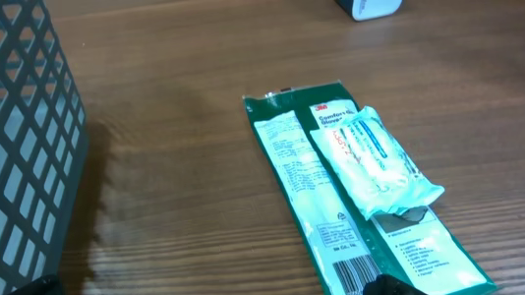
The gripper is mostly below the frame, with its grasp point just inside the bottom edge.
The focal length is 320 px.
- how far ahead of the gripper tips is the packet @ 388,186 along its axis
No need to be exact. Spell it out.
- nineteen centimetres
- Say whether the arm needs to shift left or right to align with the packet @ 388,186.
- right
